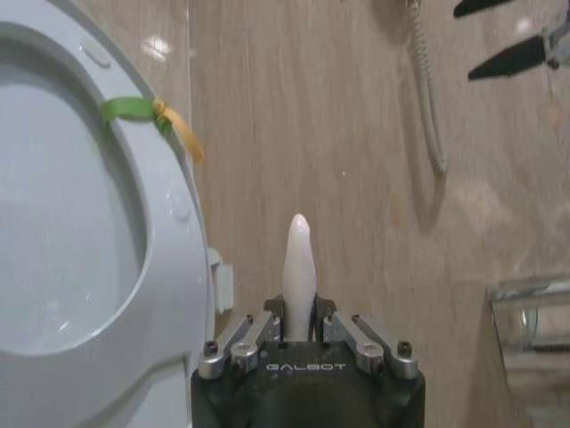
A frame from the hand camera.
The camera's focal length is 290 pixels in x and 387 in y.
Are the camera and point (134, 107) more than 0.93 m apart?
No.

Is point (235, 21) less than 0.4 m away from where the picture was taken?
No.

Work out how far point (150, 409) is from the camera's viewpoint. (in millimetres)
Somewhere near 359 mm.

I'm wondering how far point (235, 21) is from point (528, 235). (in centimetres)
The distance is about 83.9 cm.

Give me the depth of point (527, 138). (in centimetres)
47.4 cm.

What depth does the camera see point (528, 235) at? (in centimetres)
46.5 cm or so.

